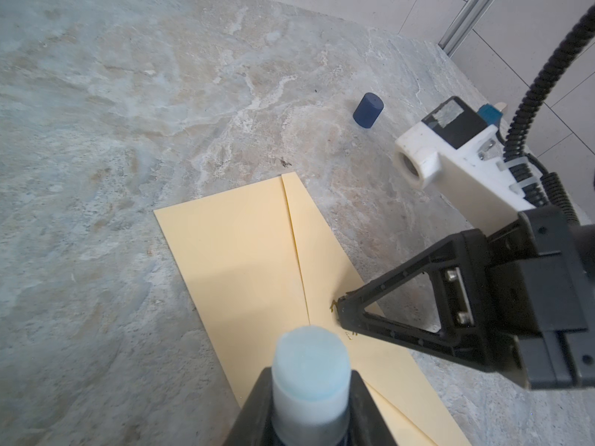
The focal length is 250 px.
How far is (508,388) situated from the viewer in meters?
0.183

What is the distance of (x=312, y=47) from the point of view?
13.55 inches

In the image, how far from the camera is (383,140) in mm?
295

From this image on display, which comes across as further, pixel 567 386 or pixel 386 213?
pixel 386 213

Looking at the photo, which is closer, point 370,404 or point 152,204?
point 370,404

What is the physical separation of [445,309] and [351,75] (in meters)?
0.312

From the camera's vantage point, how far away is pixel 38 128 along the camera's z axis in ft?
0.531

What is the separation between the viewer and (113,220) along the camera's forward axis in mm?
148

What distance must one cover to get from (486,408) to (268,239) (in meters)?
0.194

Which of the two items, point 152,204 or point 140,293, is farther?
point 152,204

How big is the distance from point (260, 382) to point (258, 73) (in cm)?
27.4

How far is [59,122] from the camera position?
16.8 centimetres

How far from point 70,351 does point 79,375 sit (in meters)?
0.011

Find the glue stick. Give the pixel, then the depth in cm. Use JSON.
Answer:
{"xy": [310, 371], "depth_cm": 6.5}

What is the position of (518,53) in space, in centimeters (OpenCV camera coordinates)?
(44.7, -31.9, 50.7)

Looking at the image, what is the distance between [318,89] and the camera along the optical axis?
29.8 centimetres

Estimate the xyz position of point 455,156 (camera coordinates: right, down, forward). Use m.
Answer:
(0.093, -0.036, 0.145)

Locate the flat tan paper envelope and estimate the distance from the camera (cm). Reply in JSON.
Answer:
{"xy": [245, 262], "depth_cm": 16.2}

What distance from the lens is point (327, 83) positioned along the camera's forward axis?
31.1 centimetres
